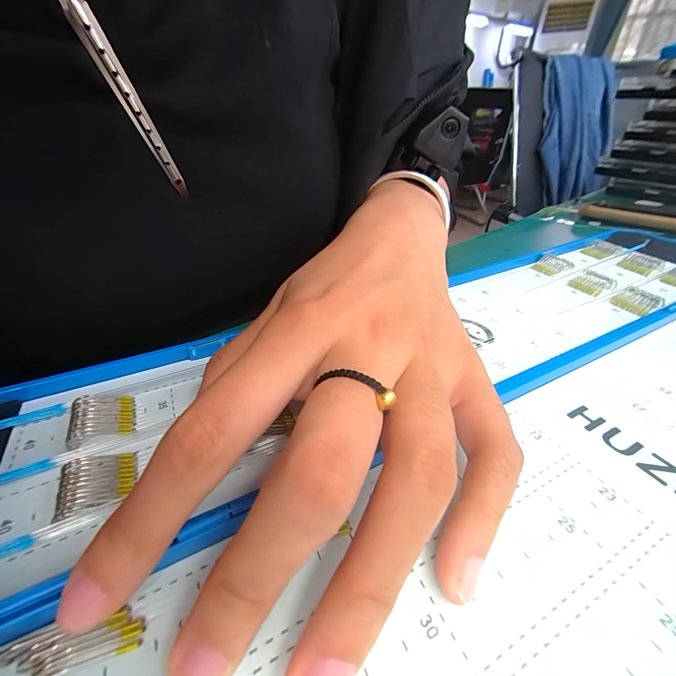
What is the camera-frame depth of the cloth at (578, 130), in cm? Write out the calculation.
Edges: (581, 55), (570, 200)
Real size across the line of sight ≈ 30.7 cm
Size in the image = sqrt((581 - 570)^2 + (200 - 55)^2) = 145 px
Focal length ≈ 330 px
Depth = focal length * real size / size in the image = 330 * 30.7 / 145 = 69.9 cm
